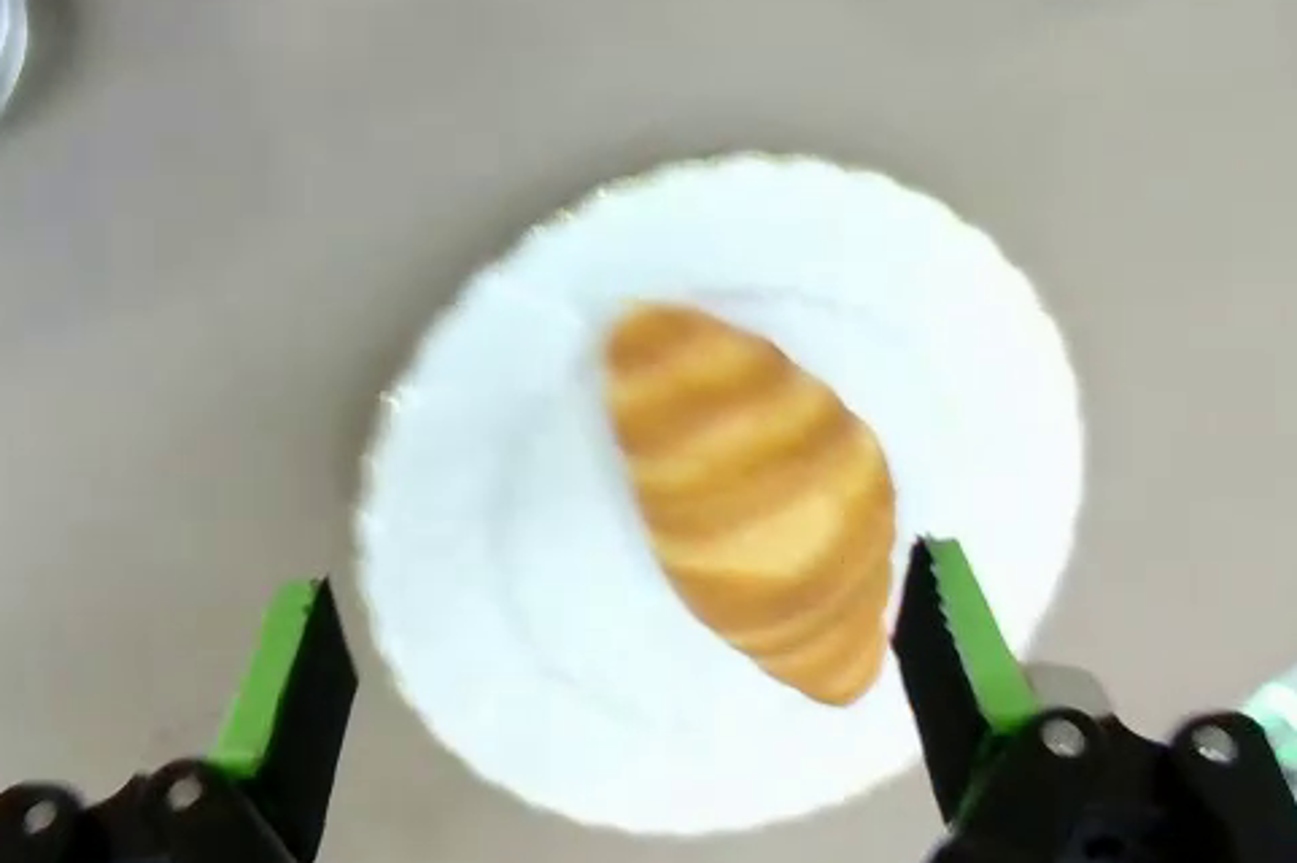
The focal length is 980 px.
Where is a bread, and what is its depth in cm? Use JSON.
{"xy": [750, 497], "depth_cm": 24.1}
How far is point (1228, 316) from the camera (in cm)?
29.3
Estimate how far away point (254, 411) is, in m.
0.27
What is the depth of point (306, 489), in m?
0.28
